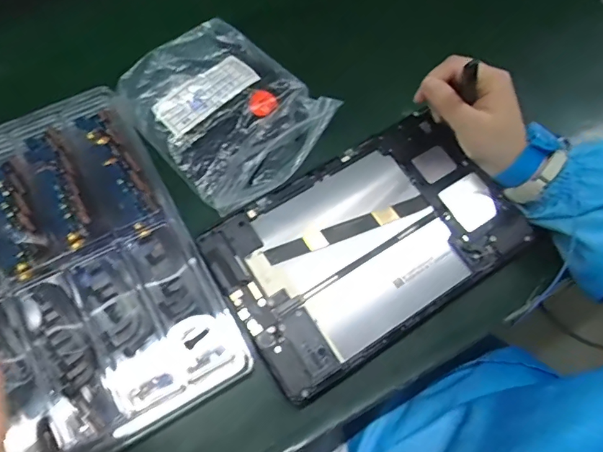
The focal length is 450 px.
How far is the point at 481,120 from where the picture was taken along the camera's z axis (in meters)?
0.342

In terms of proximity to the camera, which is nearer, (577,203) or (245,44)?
(577,203)

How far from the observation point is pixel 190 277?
0.350 metres

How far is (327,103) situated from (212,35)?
0.144 meters

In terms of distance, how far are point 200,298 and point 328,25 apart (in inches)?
41.08

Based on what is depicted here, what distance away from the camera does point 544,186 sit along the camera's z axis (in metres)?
0.360

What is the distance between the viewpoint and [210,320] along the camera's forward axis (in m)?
0.339

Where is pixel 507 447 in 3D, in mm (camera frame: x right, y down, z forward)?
(132, 142, 290)

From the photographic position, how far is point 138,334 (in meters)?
0.335

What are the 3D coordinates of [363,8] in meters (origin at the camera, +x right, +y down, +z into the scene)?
(0.145, -0.505, 1.052)

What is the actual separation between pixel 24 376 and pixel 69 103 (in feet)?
0.726

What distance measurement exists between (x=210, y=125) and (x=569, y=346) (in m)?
1.017

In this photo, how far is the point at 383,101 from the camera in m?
1.317

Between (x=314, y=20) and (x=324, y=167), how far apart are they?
3.158 ft

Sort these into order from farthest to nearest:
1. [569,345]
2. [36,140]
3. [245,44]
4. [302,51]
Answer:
[302,51] > [569,345] > [245,44] > [36,140]

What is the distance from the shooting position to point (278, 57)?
4.733 feet

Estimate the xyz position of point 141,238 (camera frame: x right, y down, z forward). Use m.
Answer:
(-0.125, 0.010, 0.356)

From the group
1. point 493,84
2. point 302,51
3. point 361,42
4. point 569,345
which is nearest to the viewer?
point 493,84

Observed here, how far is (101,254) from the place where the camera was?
1.144ft

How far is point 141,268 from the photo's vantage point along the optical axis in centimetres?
34.9

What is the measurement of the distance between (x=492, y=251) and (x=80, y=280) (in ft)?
1.055

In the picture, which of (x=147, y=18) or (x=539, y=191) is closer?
(x=539, y=191)

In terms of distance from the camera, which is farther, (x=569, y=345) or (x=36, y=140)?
(x=569, y=345)
